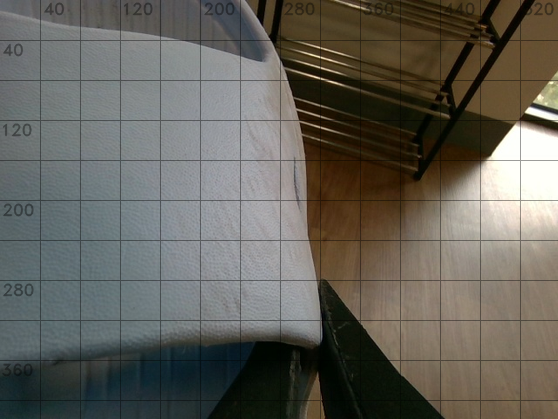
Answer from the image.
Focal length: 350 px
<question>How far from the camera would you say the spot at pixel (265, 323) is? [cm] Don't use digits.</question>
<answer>six centimetres</answer>
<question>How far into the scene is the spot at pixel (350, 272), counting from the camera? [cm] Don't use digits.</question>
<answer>sixty-seven centimetres</answer>
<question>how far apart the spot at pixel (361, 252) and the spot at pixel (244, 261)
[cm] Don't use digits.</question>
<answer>sixty-seven centimetres</answer>
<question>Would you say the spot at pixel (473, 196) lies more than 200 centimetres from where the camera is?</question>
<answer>no</answer>
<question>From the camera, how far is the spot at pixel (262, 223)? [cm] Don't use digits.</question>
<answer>seven centimetres</answer>
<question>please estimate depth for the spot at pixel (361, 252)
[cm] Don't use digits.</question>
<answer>seventy-one centimetres</answer>
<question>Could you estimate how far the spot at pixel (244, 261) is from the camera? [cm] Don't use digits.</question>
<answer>six centimetres</answer>
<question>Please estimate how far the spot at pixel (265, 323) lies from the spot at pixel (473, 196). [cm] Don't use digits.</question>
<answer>ninety-eight centimetres</answer>
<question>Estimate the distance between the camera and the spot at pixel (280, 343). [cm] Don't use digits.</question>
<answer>seven centimetres</answer>
